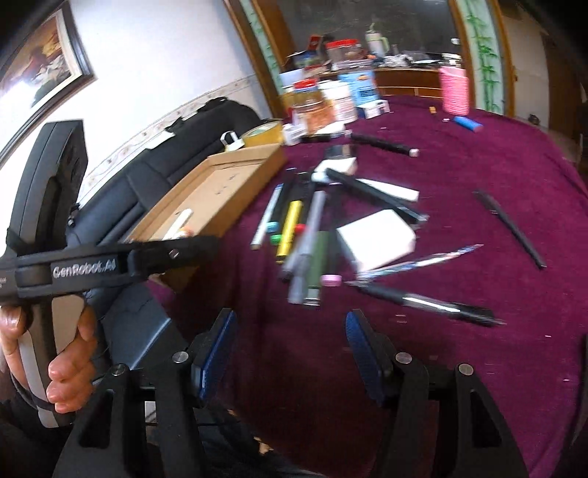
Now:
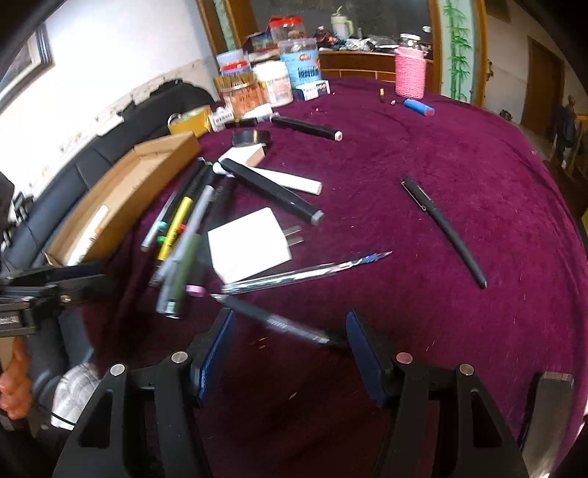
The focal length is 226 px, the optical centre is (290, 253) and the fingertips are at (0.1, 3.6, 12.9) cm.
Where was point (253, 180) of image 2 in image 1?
[361, 187]
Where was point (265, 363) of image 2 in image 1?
[403, 334]
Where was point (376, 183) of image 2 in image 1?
[454, 193]
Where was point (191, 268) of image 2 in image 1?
[327, 259]
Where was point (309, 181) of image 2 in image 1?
[407, 190]
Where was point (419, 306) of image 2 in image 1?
[504, 283]
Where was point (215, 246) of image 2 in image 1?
[352, 239]
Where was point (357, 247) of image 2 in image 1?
[453, 242]
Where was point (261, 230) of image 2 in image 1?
[388, 227]
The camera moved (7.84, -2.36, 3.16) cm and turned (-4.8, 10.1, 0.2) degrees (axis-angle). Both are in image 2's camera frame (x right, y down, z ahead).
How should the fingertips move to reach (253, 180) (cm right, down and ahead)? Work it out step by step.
Match in image 1: (361, 187)
Lens distortion: too large to triangulate
Depth ≈ 22.4 cm
Right of the camera ≈ -3.9 cm
Down from the camera ≈ -7.6 cm
From the fingertips = (right, down, depth) - fingertips = (-3.9, -7.6, 22.4) - (0.1, 3.6, 12.9) = (-4.0, -11.2, 9.5) cm
Between the fingers? no
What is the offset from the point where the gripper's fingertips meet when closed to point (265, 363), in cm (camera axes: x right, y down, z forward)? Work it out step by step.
Match in image 1: (403, 334)
Lens distortion: too large to triangulate
Depth ≈ 13.6 cm
Right of the camera ≈ -1.7 cm
Down from the camera ≈ 7.3 cm
From the fingertips = (right, down, depth) - fingertips = (-1.7, 7.3, 13.6) - (0.1, 3.6, 12.9) = (-1.8, 3.7, 0.7) cm
Between the fingers? no
